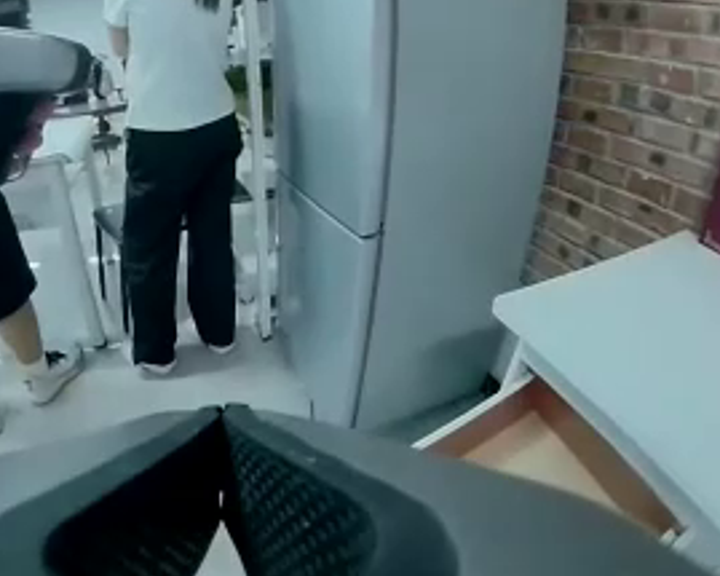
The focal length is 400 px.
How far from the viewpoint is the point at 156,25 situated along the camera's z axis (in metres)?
0.713

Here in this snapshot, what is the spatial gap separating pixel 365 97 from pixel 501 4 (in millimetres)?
361

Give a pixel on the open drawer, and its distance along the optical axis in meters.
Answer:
(558, 443), 0.639 meters

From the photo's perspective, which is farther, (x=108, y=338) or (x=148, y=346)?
(x=108, y=338)

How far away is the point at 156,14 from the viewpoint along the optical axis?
698 millimetres

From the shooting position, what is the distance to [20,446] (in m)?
0.920

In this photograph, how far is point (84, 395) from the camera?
3.713ft

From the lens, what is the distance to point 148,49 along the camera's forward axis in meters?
0.742

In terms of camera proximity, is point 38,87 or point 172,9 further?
point 172,9

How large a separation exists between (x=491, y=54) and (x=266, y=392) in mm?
1124

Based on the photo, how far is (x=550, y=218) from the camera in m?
1.104

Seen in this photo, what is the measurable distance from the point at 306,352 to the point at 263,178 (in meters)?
0.544

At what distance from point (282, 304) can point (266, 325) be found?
0.543ft

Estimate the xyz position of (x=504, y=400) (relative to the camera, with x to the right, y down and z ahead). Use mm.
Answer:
(211, 163, 614)

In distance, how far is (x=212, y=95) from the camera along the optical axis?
905mm

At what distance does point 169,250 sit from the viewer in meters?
1.112

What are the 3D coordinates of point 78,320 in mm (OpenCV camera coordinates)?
(-1036, 164, 1298)

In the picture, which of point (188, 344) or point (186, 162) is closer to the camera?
point (186, 162)
